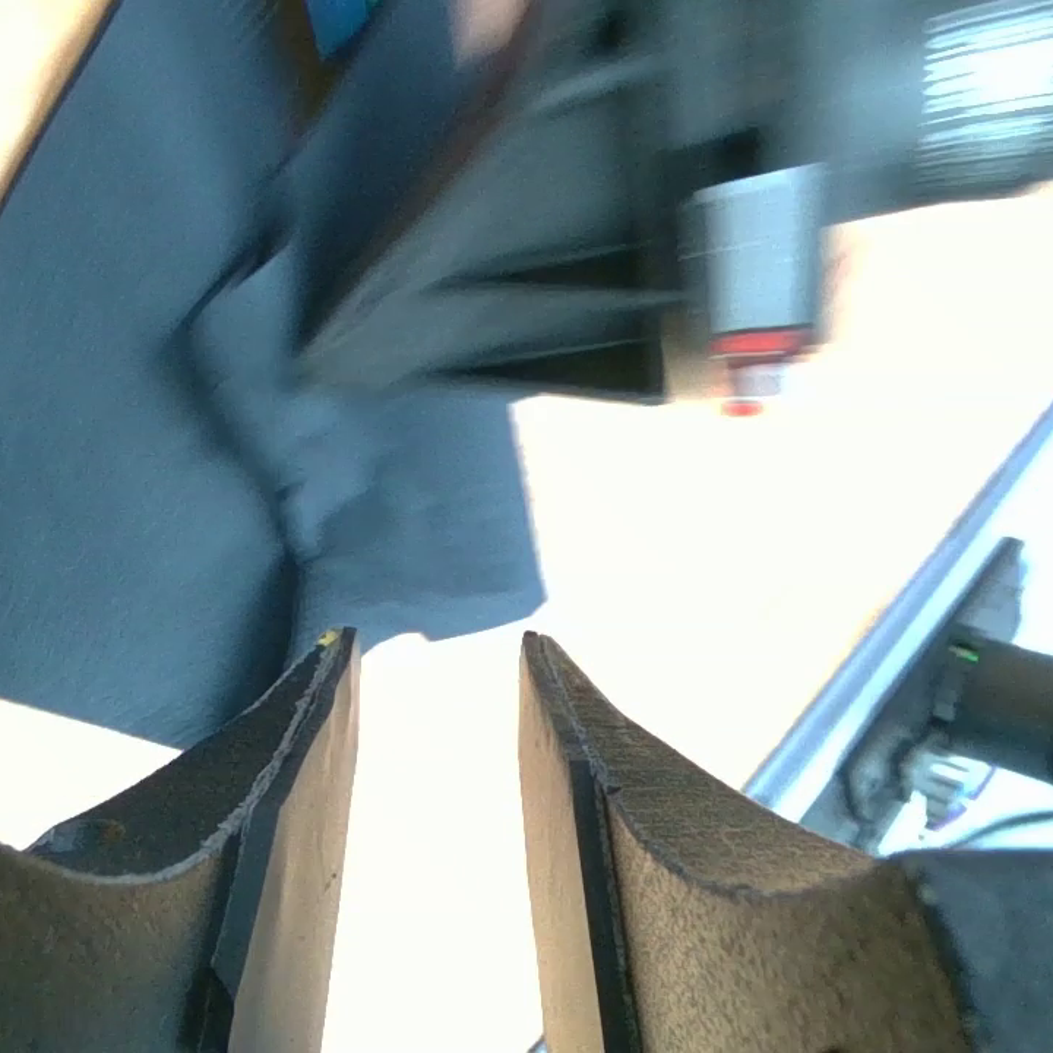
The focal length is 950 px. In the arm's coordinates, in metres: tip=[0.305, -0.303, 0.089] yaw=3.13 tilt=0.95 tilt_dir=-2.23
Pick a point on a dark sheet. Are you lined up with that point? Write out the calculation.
Dark sheet: pixel (133, 514)
Spot straight below the gripper: (221, 576)
Error right in the image ~ -0.019 m
Error up in the image ~ 0.015 m
Image right, in the arm's axes = (cos(yaw), sin(yaw)) = (cos(3.13), sin(3.13)) = (-1.000, 0.012)
Image up, in the arm's axes = (-sin(yaw), cos(yaw)) = (-0.012, -1.000)
Move = error right * image right + error up * image up = -0.019 * (-1.000, 0.012) + 0.015 * (-0.012, -1.000) = (0.019, -0.015) m
Target = tip + move = (0.305, -0.303) + (0.019, -0.015) = (0.324, -0.318) m
Length of the move = sqrt(0.019**2 + (-0.015)**2) = 0.024 m
Lined up (within 0.02 m)? 0.024 >= 0.02, so no
